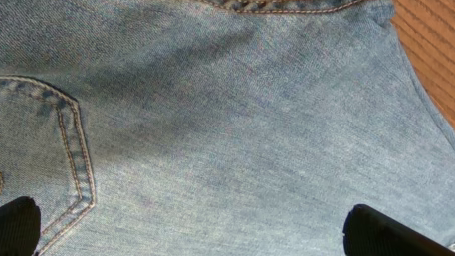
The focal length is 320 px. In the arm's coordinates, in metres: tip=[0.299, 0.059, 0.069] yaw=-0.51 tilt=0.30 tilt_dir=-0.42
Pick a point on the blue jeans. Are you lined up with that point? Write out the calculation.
Blue jeans: at (86, 84)
Spot straight below the gripper: (146, 105)
Gap right in the picture ≈ -0.028 m
Gap up in the picture ≈ 0.014 m
Picture right, in the arm's axes = (cos(yaw), sin(yaw)) = (cos(-0.51), sin(-0.51)) = (0.873, -0.488)
Picture up, in the arm's axes = (-sin(yaw), cos(yaw)) = (0.488, 0.873)
Move = gap right * picture right + gap up * picture up = -0.028 * (0.873, -0.488) + 0.014 * (0.488, 0.873) = (-0.018, 0.026) m
Goal = tip + move = (0.299, 0.059) + (-0.018, 0.026) = (0.281, 0.085) m
Length of the move = sqrt((-0.018)^2 + 0.026^2) = 0.032 m
Lined up (within 0.02 m)? 0.032 >= 0.02, so no
